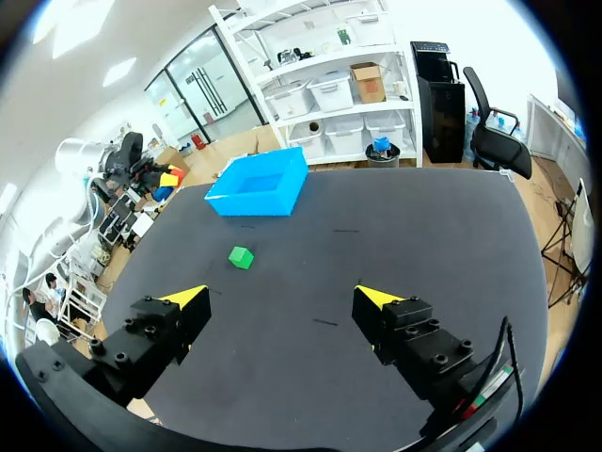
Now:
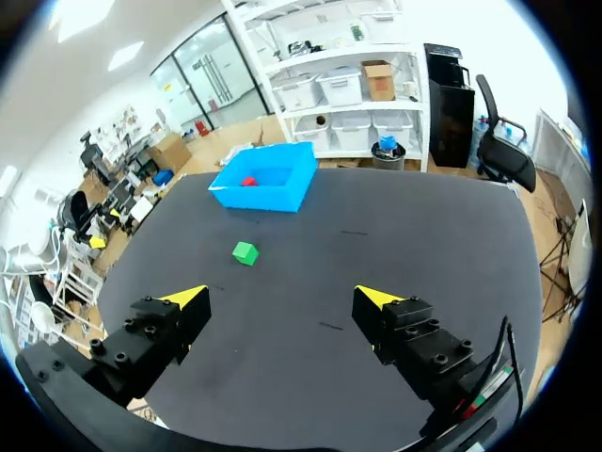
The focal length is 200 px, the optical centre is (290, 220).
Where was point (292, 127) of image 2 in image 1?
[286, 135]
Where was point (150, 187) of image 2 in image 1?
[149, 203]
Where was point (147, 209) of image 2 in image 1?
[147, 224]
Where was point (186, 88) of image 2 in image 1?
[181, 102]
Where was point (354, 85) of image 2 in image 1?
[344, 89]
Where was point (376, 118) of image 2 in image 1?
[369, 120]
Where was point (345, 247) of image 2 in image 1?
[338, 245]
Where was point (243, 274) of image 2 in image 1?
[239, 278]
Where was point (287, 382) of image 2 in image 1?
[285, 383]
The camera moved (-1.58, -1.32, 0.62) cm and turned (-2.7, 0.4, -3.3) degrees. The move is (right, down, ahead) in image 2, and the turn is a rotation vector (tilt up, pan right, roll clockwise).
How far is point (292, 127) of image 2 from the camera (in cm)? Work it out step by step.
Match in image 1: (286, 135)
Lens distortion: too large to triangulate
Depth by eye ≈ 159.3 cm
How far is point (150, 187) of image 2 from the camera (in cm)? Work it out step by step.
Match in image 1: (149, 203)
Lens distortion: too large to triangulate
Depth by eye ≈ 313.0 cm
